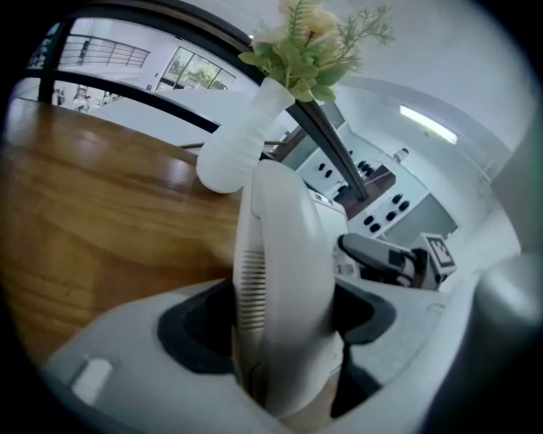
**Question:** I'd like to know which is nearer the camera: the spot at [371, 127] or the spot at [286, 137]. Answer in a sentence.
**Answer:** Of the spot at [371, 127] and the spot at [286, 137], the lower depth value goes to the spot at [286, 137].

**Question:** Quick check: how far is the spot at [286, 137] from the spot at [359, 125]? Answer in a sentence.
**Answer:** The distance of the spot at [286, 137] from the spot at [359, 125] is about 10.3 feet.

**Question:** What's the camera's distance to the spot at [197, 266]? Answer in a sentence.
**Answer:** The spot at [197, 266] appears at a camera distance of 0.5 feet.

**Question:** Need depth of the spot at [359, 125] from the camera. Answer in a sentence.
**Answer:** The spot at [359, 125] lies at roughly 10.1 feet from the camera.

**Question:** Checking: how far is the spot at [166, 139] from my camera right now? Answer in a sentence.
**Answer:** From where the picture was taken, the spot at [166, 139] is about 3.5 feet away.

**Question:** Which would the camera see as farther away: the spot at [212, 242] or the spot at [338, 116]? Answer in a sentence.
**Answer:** Of the pair the spot at [212, 242] and the spot at [338, 116], the one farther out is the spot at [338, 116].

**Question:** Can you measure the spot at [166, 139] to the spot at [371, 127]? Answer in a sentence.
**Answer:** The distance separating the spot at [166, 139] and the spot at [371, 127] is roughly 15.5 feet.

